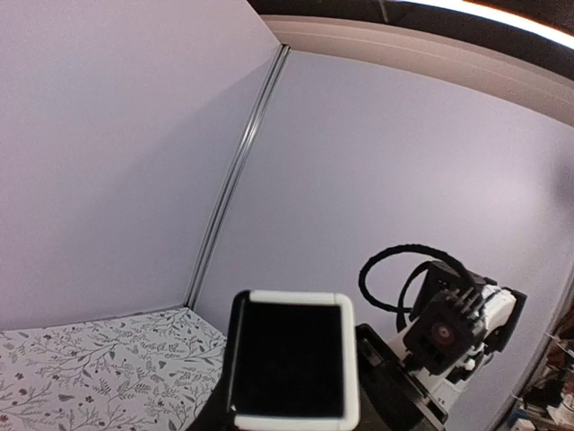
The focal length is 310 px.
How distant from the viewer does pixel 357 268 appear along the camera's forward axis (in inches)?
30.79

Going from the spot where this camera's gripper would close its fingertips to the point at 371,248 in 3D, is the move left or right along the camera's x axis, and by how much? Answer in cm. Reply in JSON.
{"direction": "right", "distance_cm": 22.6}

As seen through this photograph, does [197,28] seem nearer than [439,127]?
Yes

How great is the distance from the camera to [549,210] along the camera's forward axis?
0.577 metres

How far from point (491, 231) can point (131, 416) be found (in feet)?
2.900

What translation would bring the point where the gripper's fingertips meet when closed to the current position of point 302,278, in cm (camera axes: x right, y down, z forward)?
(5.0, 13.5, 75.0)

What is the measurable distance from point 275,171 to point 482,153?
0.590 m

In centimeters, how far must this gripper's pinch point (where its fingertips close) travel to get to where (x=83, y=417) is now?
52.5

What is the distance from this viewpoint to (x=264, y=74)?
921 millimetres

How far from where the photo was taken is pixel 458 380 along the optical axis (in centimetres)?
25.4

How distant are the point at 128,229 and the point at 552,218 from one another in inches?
42.12

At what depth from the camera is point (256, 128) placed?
956 millimetres

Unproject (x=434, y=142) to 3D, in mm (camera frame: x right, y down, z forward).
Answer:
(393, -183, 726)

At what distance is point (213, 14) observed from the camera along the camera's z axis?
2.144ft

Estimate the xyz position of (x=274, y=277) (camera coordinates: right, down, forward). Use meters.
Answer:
(-0.029, 0.192, 0.879)

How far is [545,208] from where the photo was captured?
582mm

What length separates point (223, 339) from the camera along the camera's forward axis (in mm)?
836

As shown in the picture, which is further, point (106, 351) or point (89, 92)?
point (106, 351)

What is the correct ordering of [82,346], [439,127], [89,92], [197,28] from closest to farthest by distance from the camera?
[89,92] → [82,346] → [197,28] → [439,127]

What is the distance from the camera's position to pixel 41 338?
473 millimetres

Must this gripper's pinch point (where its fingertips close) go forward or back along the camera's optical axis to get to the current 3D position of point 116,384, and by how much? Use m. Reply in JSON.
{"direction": "forward", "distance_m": 0.383}

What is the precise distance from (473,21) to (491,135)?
2.085m

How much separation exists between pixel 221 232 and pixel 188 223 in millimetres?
132

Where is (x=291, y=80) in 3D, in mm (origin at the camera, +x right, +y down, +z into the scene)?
(20, -423, 925)

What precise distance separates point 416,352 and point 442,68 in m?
2.485

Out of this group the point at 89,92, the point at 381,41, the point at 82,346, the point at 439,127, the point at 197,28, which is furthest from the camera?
the point at 381,41

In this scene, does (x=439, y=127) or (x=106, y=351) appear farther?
(x=439, y=127)
